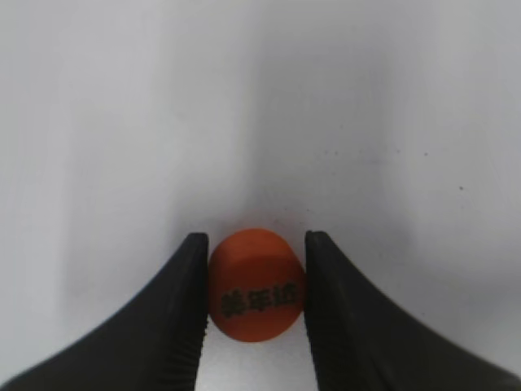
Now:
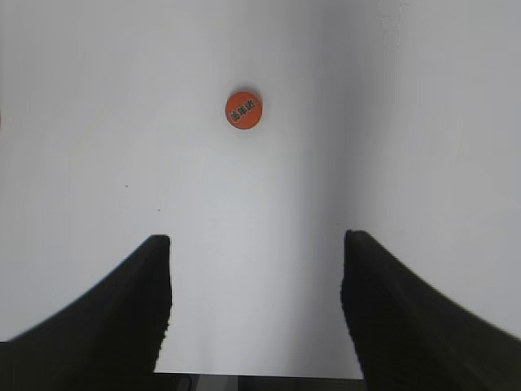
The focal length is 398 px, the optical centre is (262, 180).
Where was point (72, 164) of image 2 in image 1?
out of view
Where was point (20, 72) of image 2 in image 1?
out of view
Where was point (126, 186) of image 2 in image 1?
out of view
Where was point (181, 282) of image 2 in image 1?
out of view
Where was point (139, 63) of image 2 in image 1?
out of view
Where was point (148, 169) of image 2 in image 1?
out of view
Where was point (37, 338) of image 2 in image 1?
on the gripper
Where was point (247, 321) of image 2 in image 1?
out of view
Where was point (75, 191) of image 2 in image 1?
out of view
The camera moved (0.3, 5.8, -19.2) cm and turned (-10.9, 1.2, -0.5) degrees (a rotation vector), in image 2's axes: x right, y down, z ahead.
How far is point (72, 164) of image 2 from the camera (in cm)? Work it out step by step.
Same point in image 1: out of view, so can't triangulate
Estimated depth: about 33.2 cm
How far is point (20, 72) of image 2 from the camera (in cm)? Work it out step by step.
Same point in image 1: out of view, so can't triangulate
Estimated depth: about 31.9 cm
